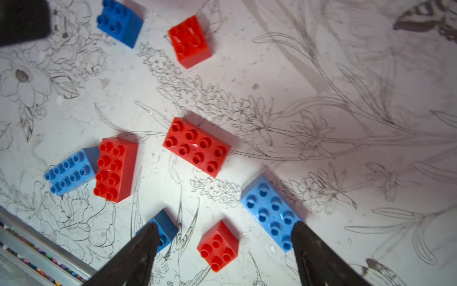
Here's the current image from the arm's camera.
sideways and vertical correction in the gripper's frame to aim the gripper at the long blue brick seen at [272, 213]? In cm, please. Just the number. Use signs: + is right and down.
[4.5, 3.9]
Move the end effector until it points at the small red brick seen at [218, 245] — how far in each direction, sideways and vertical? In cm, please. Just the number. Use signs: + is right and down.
[-0.7, 7.5]
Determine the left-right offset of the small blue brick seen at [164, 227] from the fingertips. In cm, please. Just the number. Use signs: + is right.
-6.9
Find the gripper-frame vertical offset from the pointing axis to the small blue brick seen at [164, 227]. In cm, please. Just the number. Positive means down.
7.4
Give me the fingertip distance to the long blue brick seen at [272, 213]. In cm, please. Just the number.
7.5
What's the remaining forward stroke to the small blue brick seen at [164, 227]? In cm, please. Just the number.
5.7
